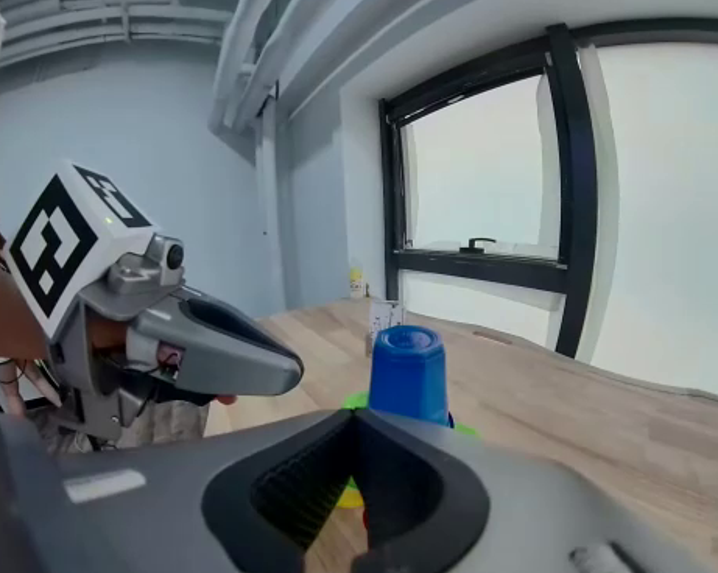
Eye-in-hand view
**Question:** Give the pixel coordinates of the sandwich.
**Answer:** No sandwich visible

**Question:** ok so the point at (253,348) and the point at (251,111), which one is further away from the camera in this shot
**Answer:** The point at (251,111)

**Question:** What's the camera's distance to the blue cup at (408,371)?
**Answer:** 13.3 cm

